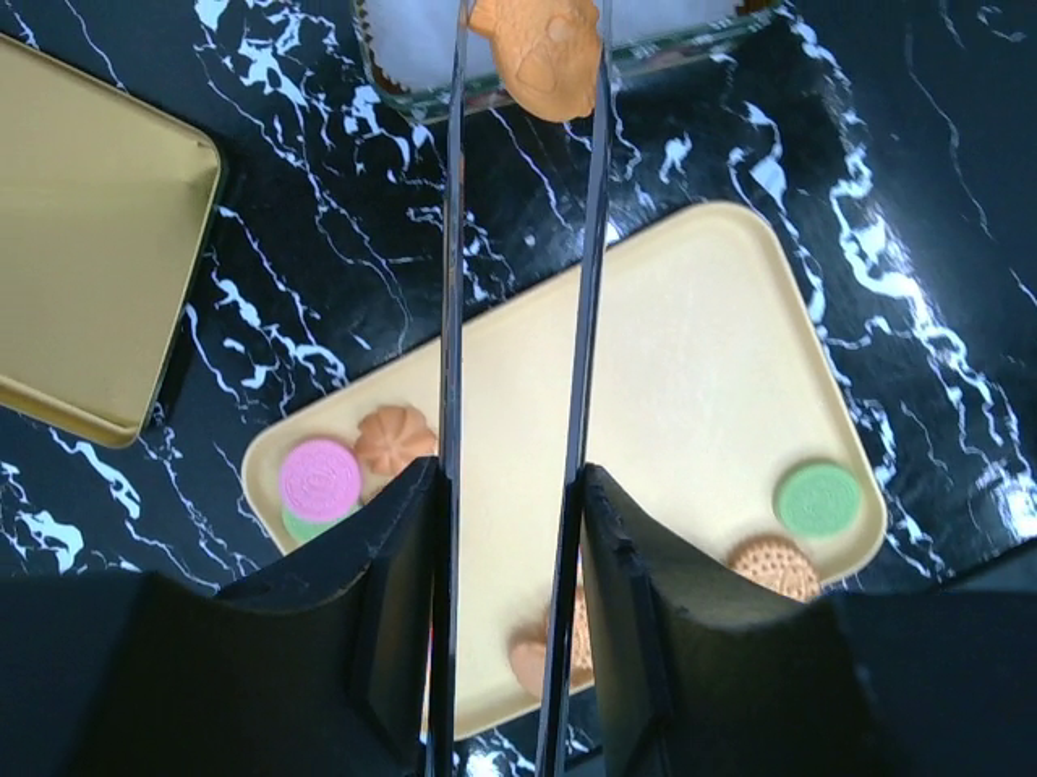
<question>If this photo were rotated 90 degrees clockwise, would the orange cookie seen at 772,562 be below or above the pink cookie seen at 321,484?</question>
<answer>Below.</answer>
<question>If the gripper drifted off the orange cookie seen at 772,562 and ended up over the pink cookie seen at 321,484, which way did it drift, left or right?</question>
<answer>Left.</answer>
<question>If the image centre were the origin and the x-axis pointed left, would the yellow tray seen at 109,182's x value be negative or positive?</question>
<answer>Positive.</answer>
